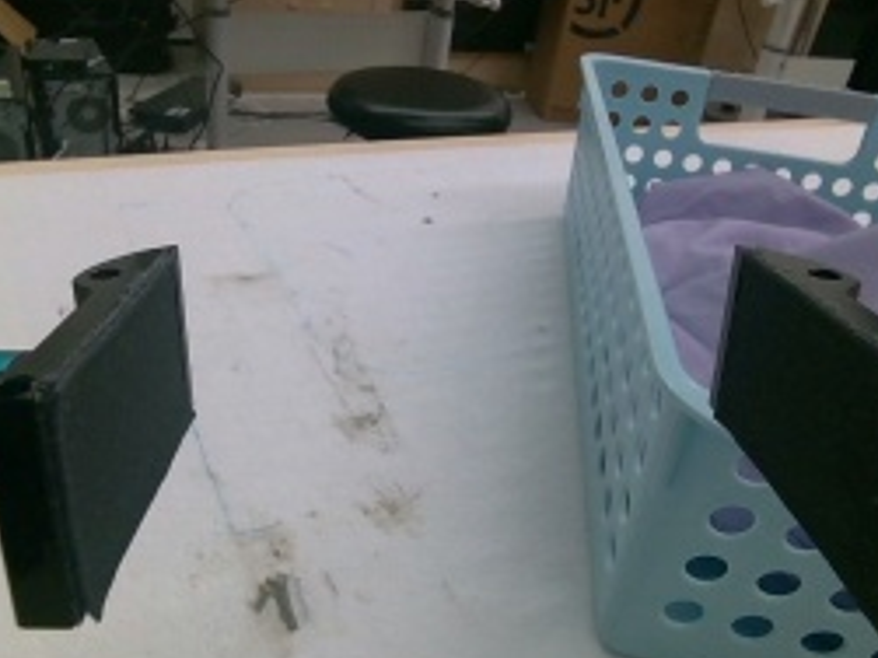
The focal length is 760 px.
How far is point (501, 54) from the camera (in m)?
2.794
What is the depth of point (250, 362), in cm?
27.3
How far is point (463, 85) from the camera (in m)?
1.358
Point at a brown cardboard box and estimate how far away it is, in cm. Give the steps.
Pixel: (634, 8)
Edges: (547, 3), (700, 41)
Size in pixels = √((700 - 547)² + (41 - 3)²) = 158 px
Physical size ≈ 54.9 cm
Distance = focal length · physical size / size in pixels = 760 · 54.9 / 158 = 264.1 cm
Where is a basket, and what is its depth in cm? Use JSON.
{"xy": [722, 600], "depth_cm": 16.5}
